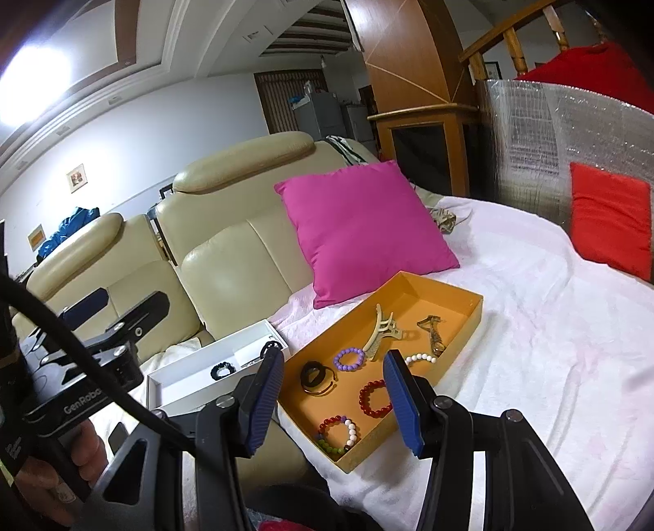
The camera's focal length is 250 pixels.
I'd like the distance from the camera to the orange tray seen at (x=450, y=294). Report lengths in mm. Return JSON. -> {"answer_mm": 447}
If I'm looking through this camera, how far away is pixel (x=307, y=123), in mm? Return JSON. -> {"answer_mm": 3743}
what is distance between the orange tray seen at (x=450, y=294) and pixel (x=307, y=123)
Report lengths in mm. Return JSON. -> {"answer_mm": 4444}
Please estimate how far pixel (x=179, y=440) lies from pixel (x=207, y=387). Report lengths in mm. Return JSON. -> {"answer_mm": 410}
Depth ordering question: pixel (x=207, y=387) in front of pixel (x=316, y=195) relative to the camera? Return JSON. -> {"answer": true}
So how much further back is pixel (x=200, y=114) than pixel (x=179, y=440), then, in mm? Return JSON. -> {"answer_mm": 2818}
